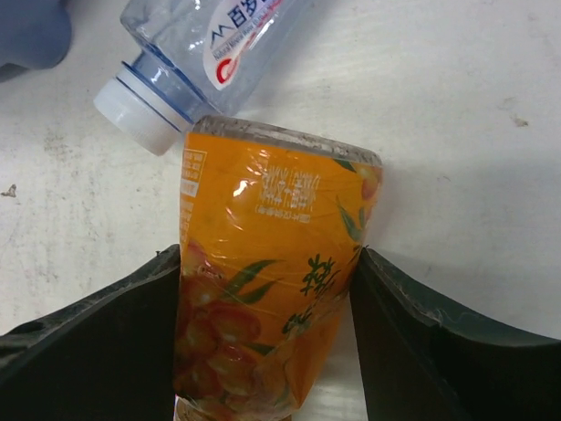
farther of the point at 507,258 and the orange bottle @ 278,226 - the point at 507,258
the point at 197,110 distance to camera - 14.1 cm
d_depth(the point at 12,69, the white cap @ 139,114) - 7.2 cm
